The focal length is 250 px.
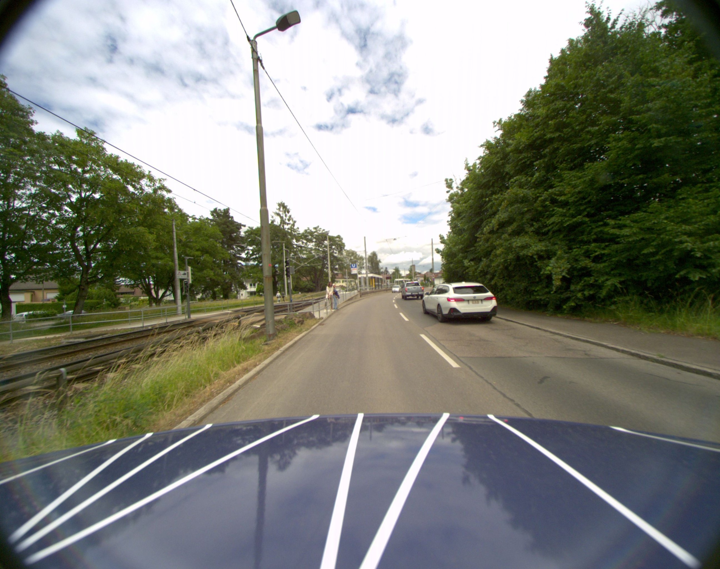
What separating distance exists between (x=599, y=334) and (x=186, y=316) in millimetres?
24859

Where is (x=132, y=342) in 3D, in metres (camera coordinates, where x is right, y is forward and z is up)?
(-9.36, 10.36, -2.25)

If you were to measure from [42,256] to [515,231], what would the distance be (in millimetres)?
25644

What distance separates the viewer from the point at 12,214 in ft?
42.1

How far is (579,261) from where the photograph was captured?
820cm

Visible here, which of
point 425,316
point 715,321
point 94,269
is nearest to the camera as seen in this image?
point 715,321

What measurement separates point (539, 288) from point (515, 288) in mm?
1703

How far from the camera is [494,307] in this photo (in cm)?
802

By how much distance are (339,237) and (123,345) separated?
2006 inches

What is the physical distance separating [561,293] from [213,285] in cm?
4779

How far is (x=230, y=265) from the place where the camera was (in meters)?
45.3

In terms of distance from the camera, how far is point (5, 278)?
14.3 metres

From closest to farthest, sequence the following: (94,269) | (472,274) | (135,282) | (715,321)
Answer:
(715,321)
(472,274)
(94,269)
(135,282)

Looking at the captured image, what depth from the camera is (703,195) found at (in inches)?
251

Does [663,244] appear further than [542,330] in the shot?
No

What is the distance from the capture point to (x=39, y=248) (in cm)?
1559

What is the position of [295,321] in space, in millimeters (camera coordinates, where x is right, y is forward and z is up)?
(-2318, 8973, -1199)

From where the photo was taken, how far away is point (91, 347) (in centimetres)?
1005

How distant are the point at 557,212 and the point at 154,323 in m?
22.5

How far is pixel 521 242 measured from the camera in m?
9.83

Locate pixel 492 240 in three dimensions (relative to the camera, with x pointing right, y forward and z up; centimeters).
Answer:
(636, 1225, 225)

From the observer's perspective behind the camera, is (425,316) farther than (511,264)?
Yes

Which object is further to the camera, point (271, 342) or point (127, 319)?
point (127, 319)
